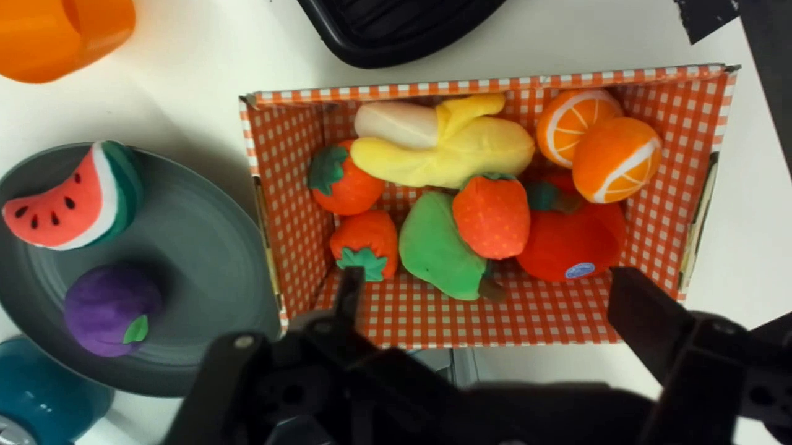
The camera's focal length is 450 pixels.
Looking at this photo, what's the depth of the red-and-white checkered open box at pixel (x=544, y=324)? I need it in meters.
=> 0.318 meters
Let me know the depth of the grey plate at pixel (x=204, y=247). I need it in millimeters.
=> 398 millimeters
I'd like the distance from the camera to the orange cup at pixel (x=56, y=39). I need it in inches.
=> 12.2 inches
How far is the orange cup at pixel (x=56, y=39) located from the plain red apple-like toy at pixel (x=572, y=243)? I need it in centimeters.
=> 37.3 centimeters
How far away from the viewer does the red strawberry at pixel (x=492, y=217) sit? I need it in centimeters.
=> 28.4 centimeters
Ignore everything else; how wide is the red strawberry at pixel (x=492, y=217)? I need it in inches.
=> 2.0 inches
